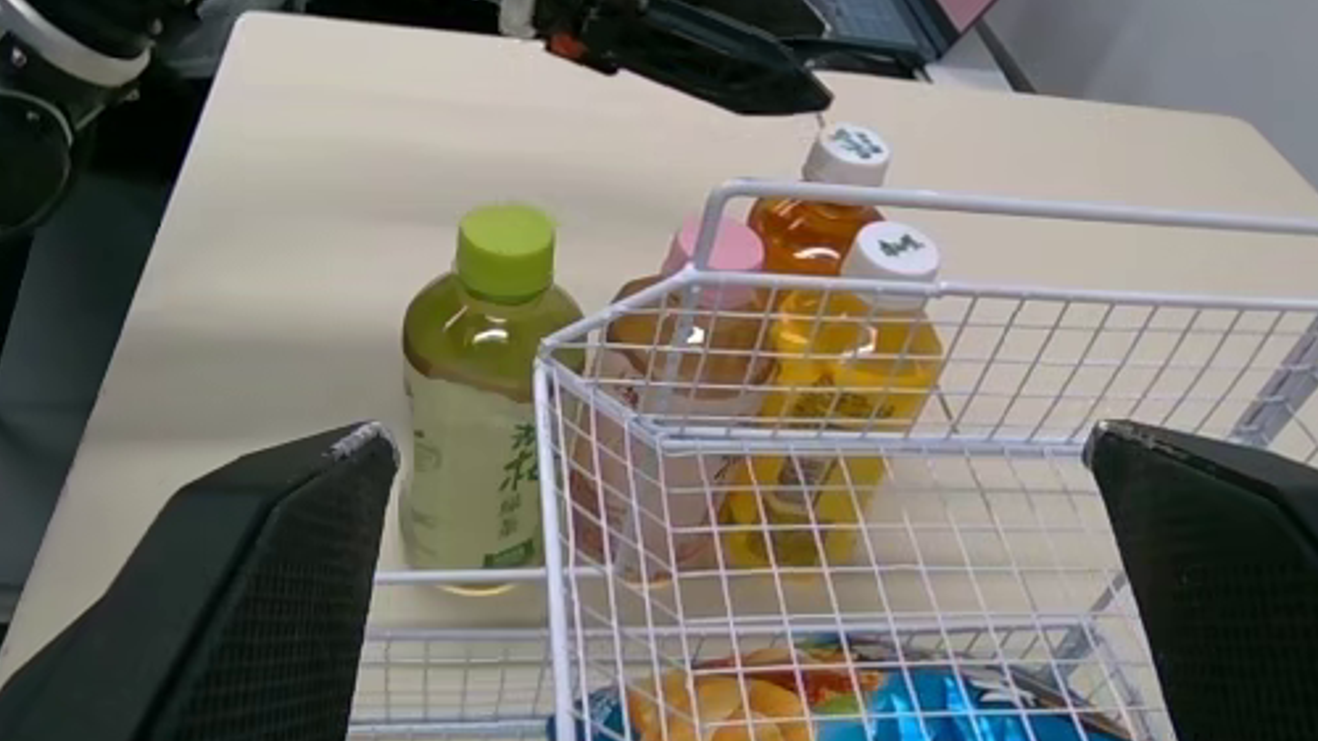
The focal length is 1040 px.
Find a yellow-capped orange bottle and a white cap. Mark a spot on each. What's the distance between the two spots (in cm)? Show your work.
Yellow-capped orange bottle: at (805, 233), depth ≈ 38.5 cm
White cap: at (852, 156), depth ≈ 36.4 cm
Offset across the image ≈ 2.8 cm
Depth offset = 38.5 - 36.4 = 2.1 cm
Total distance = √(offset across the image² + depth offset²) = √(2.8² + 2.1²) = 3.5 cm
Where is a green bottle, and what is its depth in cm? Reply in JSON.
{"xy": [475, 325], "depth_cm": 31.1}
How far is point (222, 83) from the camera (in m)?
0.600
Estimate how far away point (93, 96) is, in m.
0.356
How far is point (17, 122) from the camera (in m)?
0.336
